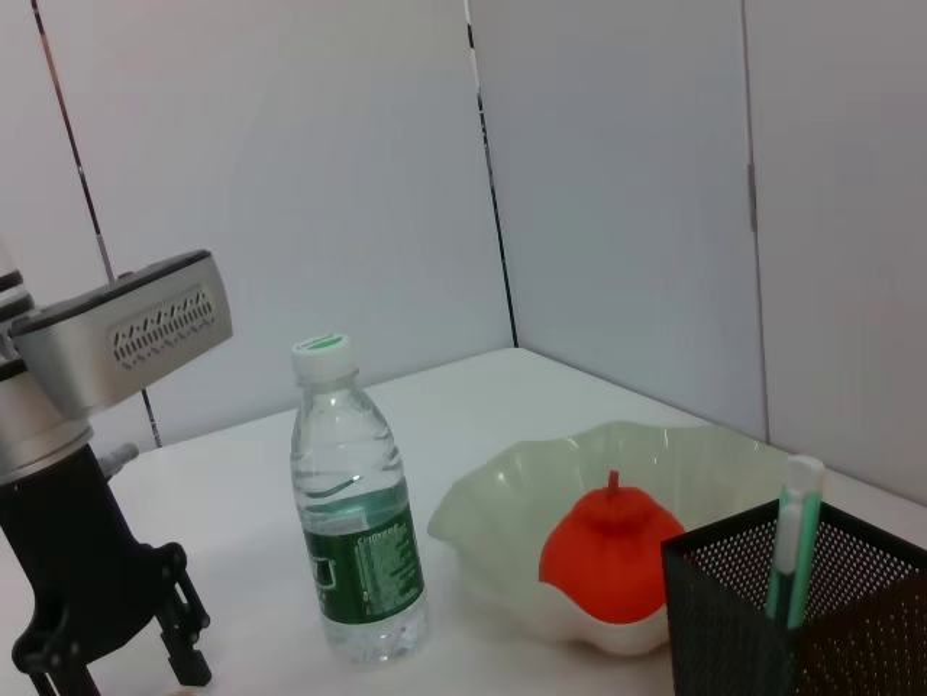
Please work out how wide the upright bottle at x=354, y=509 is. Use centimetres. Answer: roughly 5.8 centimetres
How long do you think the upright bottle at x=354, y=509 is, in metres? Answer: It's about 0.179 metres long.
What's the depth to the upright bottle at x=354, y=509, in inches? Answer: 17.9 inches or so.
